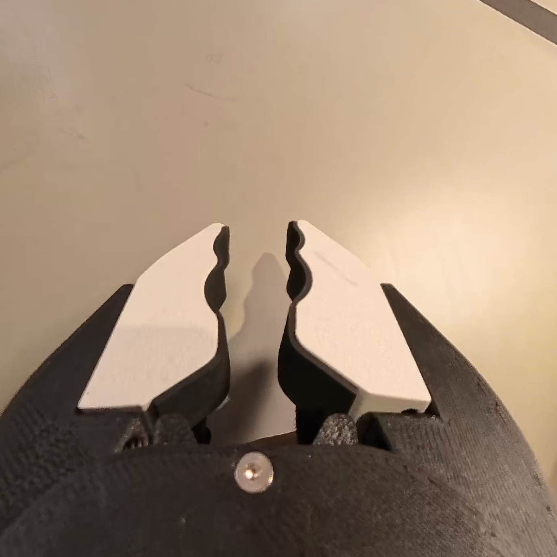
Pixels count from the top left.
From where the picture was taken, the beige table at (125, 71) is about 203 millimeters away.
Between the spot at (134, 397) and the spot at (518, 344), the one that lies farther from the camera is the spot at (518, 344).
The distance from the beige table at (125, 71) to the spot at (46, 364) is 215 millimeters.
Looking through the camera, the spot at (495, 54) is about 271 millimeters away.
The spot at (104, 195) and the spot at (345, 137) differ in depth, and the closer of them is the spot at (104, 195).
